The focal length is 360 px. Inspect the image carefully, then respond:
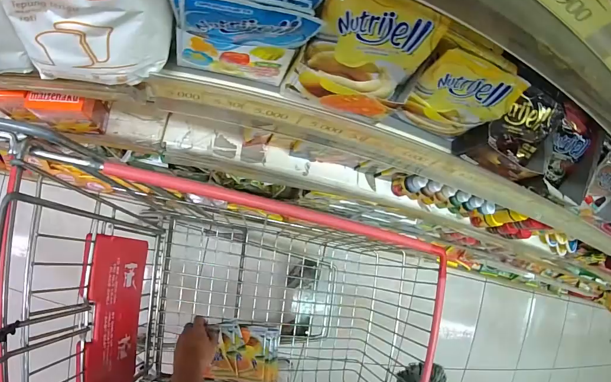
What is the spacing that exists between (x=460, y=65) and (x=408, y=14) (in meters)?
0.064

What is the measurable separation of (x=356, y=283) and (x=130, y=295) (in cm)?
47.3

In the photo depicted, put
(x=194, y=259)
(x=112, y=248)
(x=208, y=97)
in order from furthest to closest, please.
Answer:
1. (x=194, y=259)
2. (x=112, y=248)
3. (x=208, y=97)

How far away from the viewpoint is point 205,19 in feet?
0.769

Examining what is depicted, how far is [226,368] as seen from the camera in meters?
0.664

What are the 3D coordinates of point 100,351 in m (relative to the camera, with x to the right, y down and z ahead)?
(-0.291, 0.229, 0.424)

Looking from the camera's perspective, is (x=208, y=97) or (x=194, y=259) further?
(x=194, y=259)

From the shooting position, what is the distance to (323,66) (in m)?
0.292

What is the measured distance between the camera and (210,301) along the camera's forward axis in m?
0.735

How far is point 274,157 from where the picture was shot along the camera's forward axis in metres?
0.554

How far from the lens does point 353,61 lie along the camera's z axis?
289 mm

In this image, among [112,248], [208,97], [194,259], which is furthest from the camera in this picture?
[194,259]

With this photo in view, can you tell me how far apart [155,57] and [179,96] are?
0.166 feet

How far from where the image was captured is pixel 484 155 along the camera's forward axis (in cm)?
35.7

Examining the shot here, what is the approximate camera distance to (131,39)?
22.4cm

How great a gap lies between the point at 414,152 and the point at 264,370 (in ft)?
1.812

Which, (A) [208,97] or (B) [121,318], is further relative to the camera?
(B) [121,318]

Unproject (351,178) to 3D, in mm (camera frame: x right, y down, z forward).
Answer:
(75, -21, 590)

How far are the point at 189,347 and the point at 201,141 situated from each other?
35.1 centimetres

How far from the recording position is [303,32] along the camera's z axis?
9.98 inches

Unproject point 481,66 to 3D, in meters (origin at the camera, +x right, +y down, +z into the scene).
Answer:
(0.155, -0.109, 0.276)

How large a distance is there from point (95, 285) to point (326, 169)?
0.388 m
